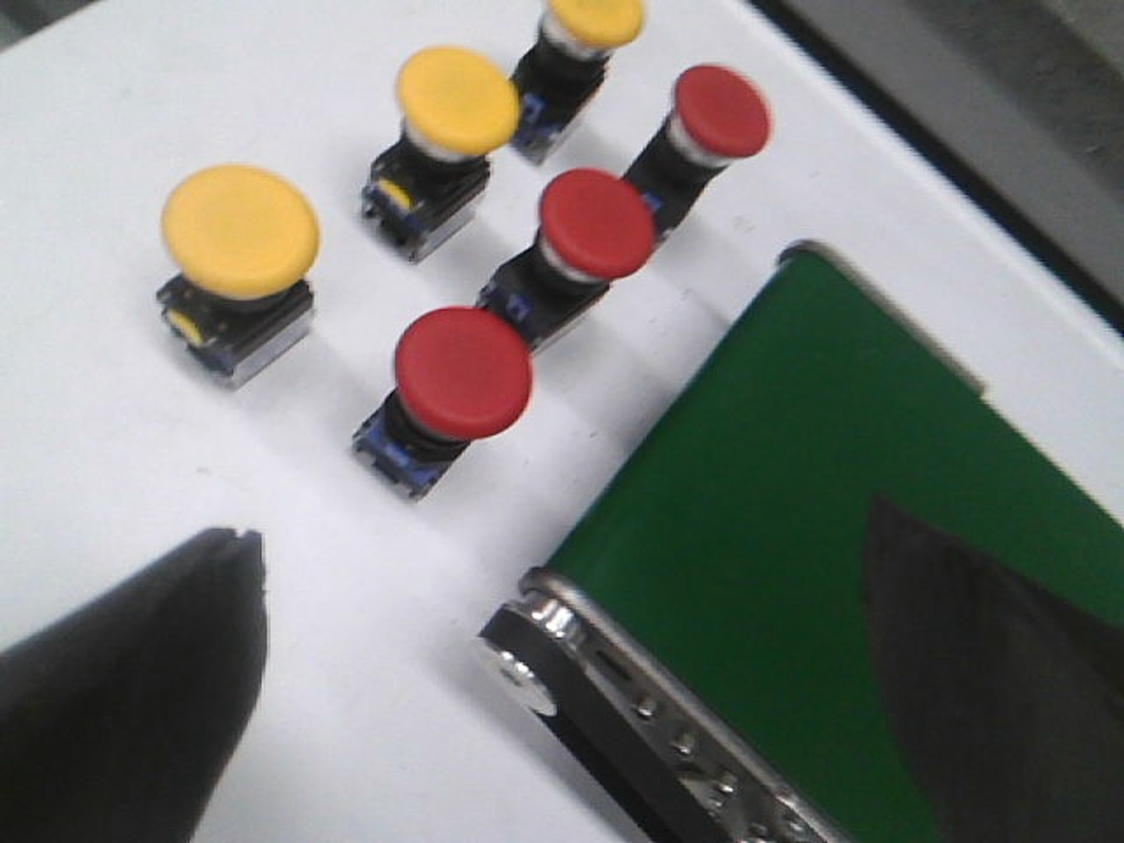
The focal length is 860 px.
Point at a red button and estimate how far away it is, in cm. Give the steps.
Location: (462, 364)
Edge pixels: (396, 374), (531, 374)
Size in the image = 531 - 396 = 135 px
Physical size ~ 3.7 cm
Distance = focal length * physical size / size in the image = 860 * 3.7 / 135 = 23.6 cm
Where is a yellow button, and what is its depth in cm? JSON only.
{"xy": [239, 227], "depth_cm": 22.2}
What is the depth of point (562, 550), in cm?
23.3
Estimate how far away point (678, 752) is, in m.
0.231
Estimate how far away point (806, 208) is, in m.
0.399
